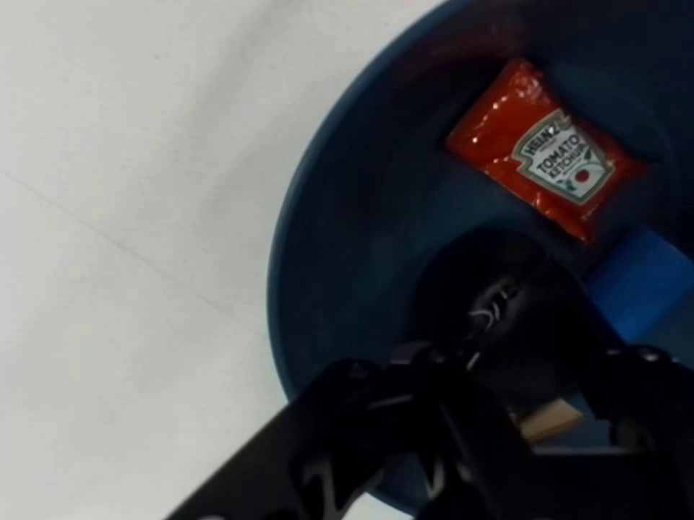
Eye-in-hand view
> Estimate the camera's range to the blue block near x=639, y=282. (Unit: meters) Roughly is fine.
0.19
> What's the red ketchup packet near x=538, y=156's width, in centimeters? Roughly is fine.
3
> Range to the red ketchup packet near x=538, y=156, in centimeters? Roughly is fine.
18
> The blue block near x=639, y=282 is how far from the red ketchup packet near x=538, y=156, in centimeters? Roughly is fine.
6
